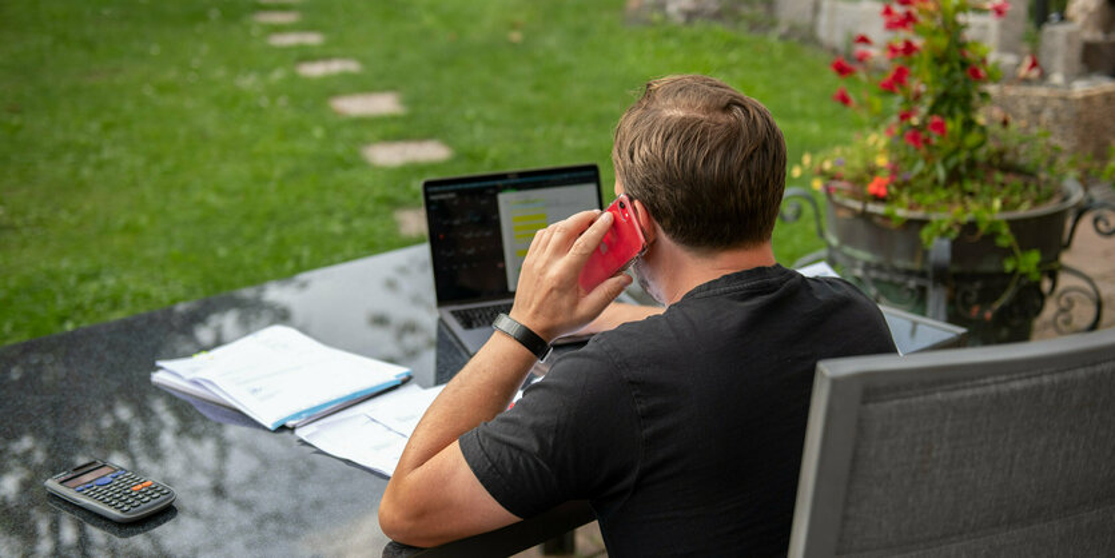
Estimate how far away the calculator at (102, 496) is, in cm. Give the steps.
Opposite edges: (44, 482), (175, 499)
Physical size ~ 21.3 cm
Size in the image = sqrt((175 - 44)**2 + (499 - 482)**2) = 132 px
Focal length ~ 990 px
Depth = focal length * physical size / size in the image = 990 * 21.3 / 132 = 159.8 cm
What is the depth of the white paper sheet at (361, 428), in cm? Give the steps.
Opposite edges: (302, 440), (444, 386)
Physical size ~ 27.7 cm
Size in the image = sqrt((444 - 302)**2 + (440 - 386)**2) = 152 px
Depth = focal length * physical size / size in the image = 990 * 27.7 / 152 = 180.4 cm
